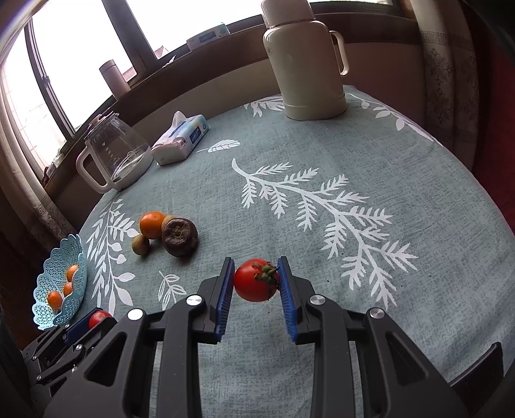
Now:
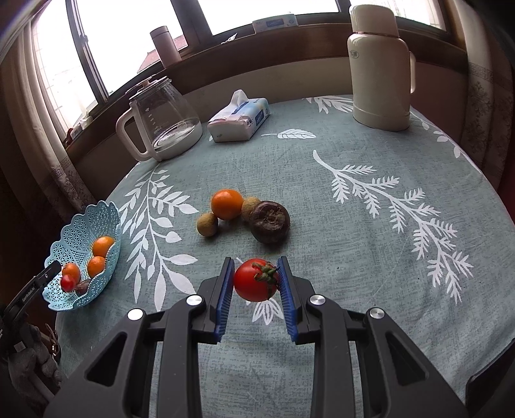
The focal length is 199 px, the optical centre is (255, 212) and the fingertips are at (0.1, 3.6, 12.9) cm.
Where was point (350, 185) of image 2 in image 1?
[258, 188]
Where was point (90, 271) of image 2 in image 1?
[65, 295]
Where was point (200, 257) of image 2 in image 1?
[136, 273]
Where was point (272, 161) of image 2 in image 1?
[197, 177]
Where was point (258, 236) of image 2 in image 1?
[170, 251]
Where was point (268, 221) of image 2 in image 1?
[175, 237]
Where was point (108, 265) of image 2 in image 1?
[75, 288]
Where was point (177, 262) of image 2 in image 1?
[122, 280]
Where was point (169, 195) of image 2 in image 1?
[121, 222]
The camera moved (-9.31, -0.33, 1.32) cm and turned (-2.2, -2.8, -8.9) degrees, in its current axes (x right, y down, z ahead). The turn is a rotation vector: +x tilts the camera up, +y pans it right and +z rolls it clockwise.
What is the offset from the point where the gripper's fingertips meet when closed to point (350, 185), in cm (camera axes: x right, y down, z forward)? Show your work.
Same point in image 1: (258, 188)
Lens distortion: too large to triangulate
Depth: about 22.0 cm
Right of the camera: about 11.5 cm
Down from the camera: about -3.3 cm
From the fingertips = (right, down, depth) - fingertips = (11.5, -3.3, 22.0) - (0.1, 3.6, 12.9) = (11.4, -6.9, 9.1) cm
Between the fingers? no
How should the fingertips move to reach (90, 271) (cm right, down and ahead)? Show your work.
Same point in image 1: (65, 295)
Lens distortion: too large to triangulate
Depth: about 20.2 cm
Right of the camera: about -23.7 cm
Down from the camera: about 8.5 cm
From the fingertips = (right, down, depth) - fingertips = (-23.7, 8.5, 20.2) - (0.1, 3.6, 12.9) = (-23.8, 4.9, 7.3) cm
Between the fingers? no
